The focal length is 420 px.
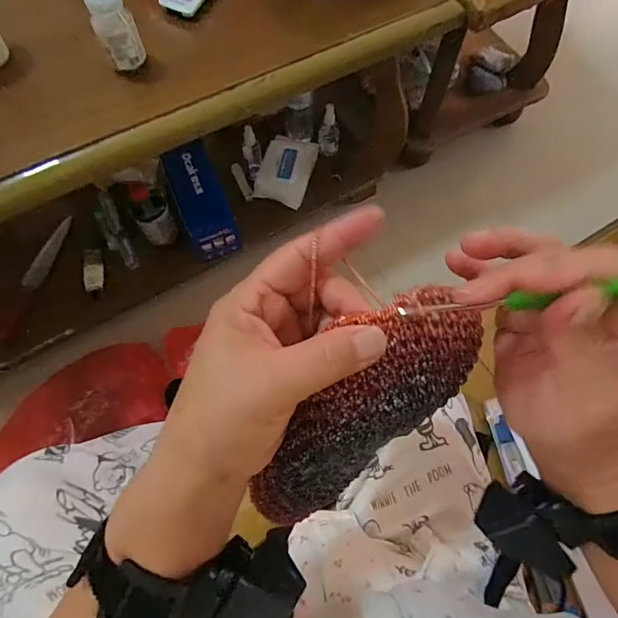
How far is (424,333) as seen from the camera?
7.67 inches

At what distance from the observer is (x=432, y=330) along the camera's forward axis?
0.20 meters

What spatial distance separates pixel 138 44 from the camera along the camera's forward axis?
49.9cm

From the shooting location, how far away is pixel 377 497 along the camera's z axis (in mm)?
436

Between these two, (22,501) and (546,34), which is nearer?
(22,501)

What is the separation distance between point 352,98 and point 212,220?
0.39 m

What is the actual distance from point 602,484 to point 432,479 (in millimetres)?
222

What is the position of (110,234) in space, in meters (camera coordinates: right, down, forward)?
(-0.394, -0.148, 0.840)

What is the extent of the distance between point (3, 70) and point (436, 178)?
92.9 cm

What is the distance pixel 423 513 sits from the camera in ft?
1.33

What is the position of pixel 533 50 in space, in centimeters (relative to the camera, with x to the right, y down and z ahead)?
(48.2, -55.5, 90.8)

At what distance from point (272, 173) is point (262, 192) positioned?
0.143ft

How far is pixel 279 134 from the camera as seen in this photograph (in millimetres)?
921

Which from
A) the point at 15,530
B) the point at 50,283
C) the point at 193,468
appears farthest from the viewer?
the point at 50,283

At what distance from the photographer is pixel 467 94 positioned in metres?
0.99

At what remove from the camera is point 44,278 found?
0.84 meters

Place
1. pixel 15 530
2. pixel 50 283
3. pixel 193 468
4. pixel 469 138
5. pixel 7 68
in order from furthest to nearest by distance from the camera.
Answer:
pixel 469 138
pixel 50 283
pixel 7 68
pixel 15 530
pixel 193 468

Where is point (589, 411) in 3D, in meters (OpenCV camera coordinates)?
(0.117, 0.043, 0.176)

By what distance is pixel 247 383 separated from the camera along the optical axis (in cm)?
16.9

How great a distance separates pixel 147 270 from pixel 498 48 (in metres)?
0.92

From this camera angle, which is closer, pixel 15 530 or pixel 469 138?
pixel 15 530

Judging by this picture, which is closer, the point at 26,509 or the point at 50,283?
the point at 26,509

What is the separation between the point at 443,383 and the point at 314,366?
0.282 feet
